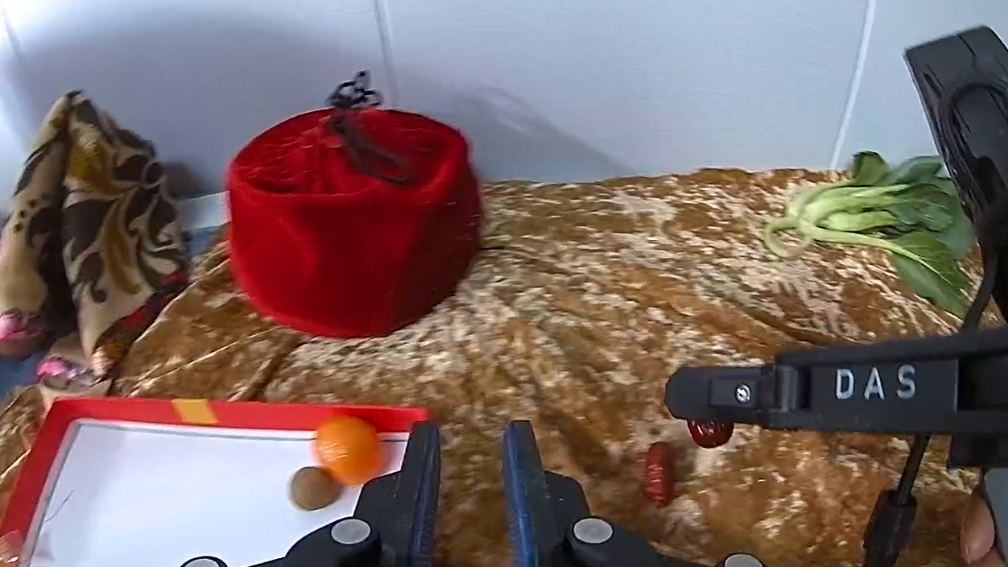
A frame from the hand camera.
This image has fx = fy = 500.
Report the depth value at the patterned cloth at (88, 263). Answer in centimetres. roughly 26.4 centimetres
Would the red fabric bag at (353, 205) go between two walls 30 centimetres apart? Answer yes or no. yes
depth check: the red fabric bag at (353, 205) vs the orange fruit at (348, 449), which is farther the red fabric bag
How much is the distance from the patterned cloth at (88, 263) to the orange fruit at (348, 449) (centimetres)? roughly 22.9 centimetres
